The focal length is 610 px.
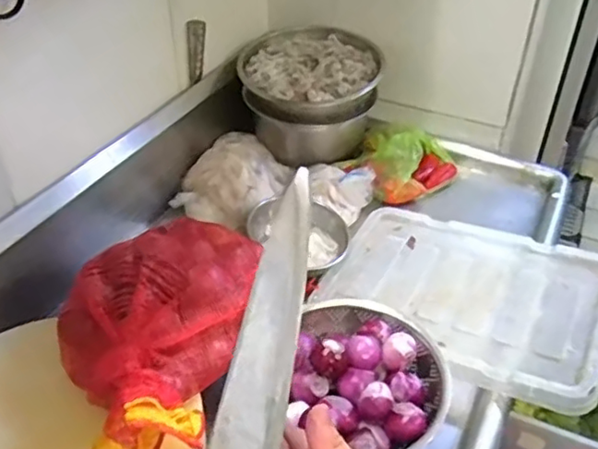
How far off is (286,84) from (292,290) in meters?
0.808

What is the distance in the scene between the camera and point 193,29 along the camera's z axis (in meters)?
1.079

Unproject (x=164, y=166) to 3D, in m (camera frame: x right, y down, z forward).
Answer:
(-0.254, -0.109, 1.155)

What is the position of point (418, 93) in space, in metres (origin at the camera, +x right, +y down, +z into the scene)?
(0.246, -0.269, 1.260)

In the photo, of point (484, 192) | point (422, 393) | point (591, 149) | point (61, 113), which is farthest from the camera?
point (591, 149)

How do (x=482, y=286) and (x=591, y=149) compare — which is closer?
(x=482, y=286)

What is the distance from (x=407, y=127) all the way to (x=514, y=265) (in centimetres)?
40.1

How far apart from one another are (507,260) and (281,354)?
2.260 feet

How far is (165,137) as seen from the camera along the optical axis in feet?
3.770

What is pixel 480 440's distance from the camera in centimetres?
76.3

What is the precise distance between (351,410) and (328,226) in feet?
1.272

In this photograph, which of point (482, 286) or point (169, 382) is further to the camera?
point (482, 286)

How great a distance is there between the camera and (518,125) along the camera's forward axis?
142.2cm

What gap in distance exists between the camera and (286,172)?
3.890 feet

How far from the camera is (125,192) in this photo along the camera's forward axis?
42.45 inches

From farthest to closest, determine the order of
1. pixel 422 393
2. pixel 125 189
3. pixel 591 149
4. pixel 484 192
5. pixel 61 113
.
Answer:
pixel 591 149 → pixel 484 192 → pixel 125 189 → pixel 61 113 → pixel 422 393

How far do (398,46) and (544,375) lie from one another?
71.2 cm

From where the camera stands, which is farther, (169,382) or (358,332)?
(358,332)

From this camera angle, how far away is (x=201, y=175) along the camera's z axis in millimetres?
1102

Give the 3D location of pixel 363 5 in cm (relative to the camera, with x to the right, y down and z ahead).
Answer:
(12.7, -43.4, 121.1)

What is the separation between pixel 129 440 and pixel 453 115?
0.903 metres

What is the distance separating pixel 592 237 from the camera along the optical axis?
222.1 centimetres

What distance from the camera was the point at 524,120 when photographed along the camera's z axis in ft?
4.630
